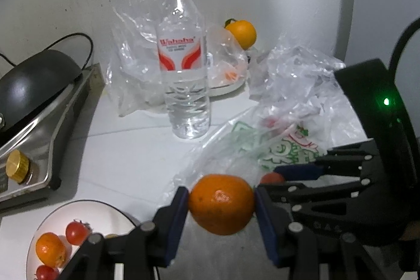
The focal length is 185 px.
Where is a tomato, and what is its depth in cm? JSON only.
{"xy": [271, 177], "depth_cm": 18.7}
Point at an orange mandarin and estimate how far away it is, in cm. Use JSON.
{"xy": [221, 204], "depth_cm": 10.2}
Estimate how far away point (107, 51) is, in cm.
41.7
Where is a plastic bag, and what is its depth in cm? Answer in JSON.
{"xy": [270, 145], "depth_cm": 23.8}
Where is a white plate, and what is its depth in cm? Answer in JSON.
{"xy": [101, 211], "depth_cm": 15.5}
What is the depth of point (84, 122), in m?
0.323
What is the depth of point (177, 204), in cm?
9.6
